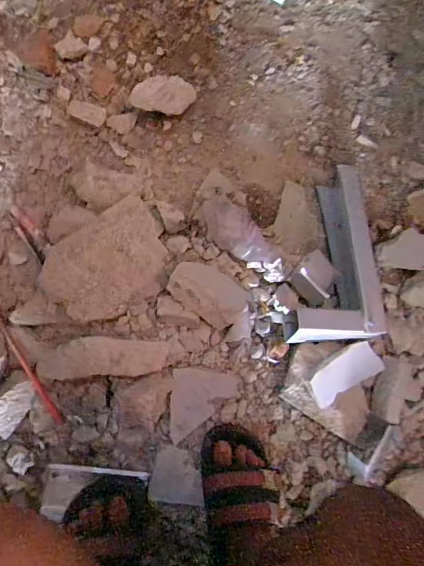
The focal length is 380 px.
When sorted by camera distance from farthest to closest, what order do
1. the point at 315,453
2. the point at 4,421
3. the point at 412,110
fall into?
the point at 412,110 > the point at 315,453 > the point at 4,421

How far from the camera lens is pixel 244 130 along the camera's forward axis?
712 mm

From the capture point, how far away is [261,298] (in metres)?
0.633

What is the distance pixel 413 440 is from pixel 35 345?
626mm

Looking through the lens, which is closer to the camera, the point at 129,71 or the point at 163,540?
the point at 163,540

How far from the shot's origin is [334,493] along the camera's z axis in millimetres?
599

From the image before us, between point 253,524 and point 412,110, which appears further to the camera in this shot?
point 412,110

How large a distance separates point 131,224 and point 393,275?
0.461m

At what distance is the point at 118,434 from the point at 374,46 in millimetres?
833

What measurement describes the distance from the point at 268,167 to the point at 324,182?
0.105 m

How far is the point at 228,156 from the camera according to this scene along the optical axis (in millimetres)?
705

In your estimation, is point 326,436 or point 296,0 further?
point 296,0

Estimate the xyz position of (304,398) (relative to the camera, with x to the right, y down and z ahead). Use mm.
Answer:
(148, 183, 616)

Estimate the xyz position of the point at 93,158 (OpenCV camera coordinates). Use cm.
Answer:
(-20.9, -22.0, 67.3)

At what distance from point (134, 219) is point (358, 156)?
17.15 inches

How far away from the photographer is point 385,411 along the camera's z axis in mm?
630

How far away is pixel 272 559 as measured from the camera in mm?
564

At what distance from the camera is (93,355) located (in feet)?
1.803

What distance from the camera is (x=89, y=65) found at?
68.9 cm

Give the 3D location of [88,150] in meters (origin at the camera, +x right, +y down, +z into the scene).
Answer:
(-0.218, -0.235, 0.674)

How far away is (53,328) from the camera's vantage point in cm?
61.7

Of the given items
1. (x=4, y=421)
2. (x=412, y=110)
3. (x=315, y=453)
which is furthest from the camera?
(x=412, y=110)

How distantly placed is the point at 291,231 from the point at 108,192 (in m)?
0.324
